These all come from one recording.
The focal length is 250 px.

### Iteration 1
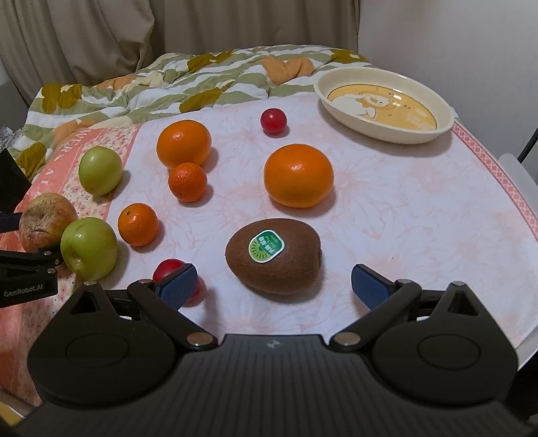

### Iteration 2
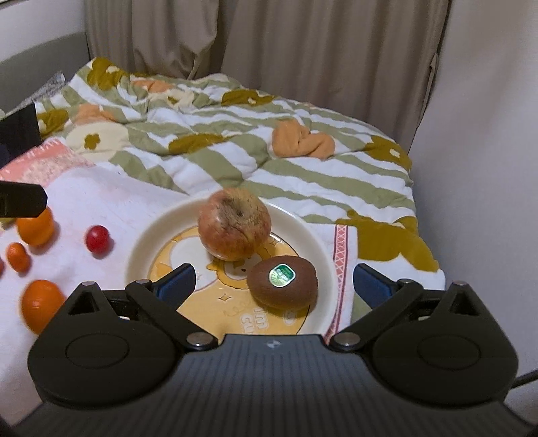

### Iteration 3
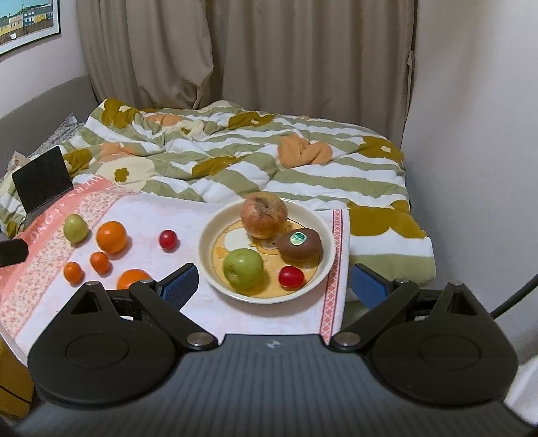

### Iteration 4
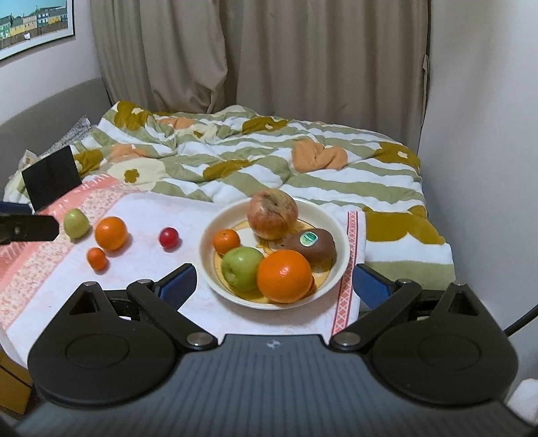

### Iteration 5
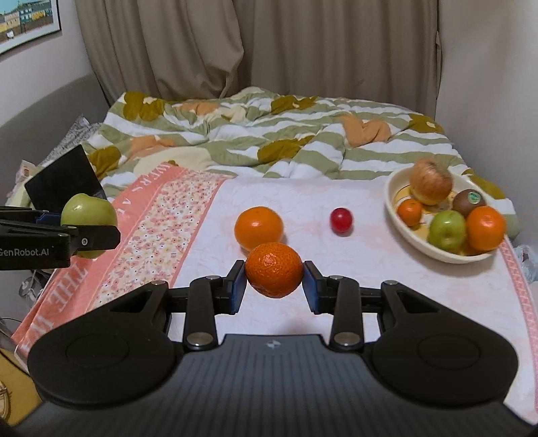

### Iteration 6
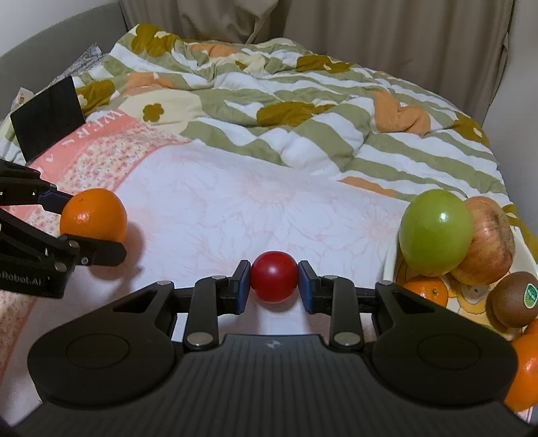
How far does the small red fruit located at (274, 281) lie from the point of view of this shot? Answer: ~5.1 inches
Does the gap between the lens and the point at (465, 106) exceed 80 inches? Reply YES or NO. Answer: NO
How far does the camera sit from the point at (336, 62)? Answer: ~37.7 inches
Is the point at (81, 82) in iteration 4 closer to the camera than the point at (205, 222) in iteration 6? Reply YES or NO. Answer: NO
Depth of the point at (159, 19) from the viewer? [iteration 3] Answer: ~41.5 inches
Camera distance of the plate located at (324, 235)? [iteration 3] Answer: ~14.8 inches
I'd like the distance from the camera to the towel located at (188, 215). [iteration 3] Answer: ~17.6 inches
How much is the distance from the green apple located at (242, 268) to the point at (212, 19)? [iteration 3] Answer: ~55.7 inches
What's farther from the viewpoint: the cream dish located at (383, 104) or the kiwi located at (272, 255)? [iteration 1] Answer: The cream dish
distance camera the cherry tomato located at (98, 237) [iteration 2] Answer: ~8.9 inches
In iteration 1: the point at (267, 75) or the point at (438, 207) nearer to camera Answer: The point at (438, 207)
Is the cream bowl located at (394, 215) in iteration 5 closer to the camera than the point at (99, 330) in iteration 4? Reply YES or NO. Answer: NO
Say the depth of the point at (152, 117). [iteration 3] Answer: ~44.5 inches
